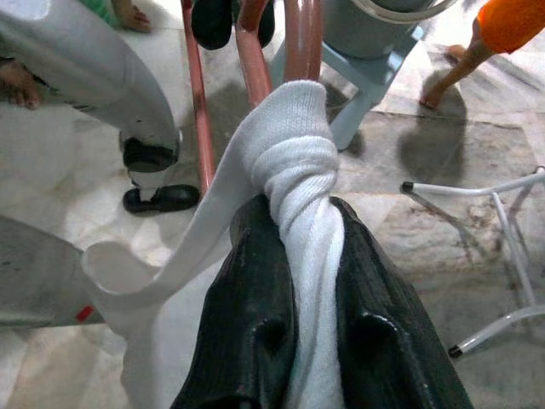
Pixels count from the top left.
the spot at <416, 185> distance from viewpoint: 1.055 meters
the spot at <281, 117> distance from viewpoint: 0.074 meters
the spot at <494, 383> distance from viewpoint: 0.940 meters
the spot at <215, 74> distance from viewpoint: 1.071 meters
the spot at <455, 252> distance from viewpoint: 1.051 meters
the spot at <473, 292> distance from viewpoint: 1.020 meters
